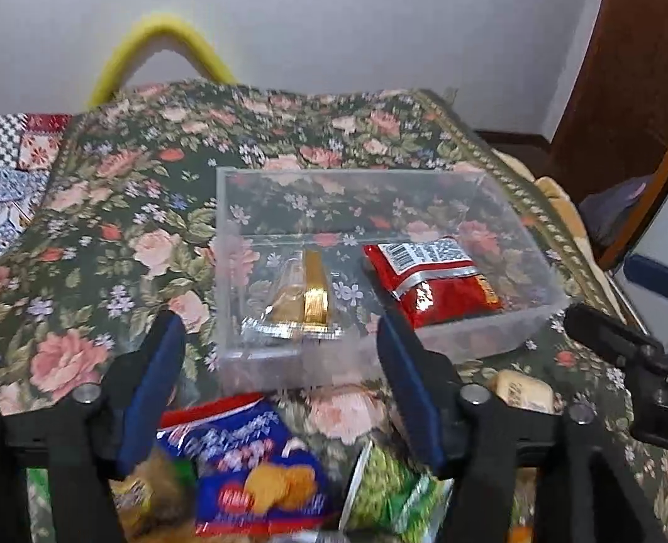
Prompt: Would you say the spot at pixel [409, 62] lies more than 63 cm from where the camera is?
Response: Yes.

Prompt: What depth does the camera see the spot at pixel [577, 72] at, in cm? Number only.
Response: 167.6

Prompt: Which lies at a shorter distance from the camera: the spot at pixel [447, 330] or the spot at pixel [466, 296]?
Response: spot at pixel [447, 330]

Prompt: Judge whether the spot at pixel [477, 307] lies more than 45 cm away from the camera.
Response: No.

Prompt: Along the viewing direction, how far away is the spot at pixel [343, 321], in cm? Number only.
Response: 30.7

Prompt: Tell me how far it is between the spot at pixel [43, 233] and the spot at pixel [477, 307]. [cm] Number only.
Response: 42.3

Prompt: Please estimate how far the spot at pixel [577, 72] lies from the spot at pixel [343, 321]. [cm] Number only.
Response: 226.4

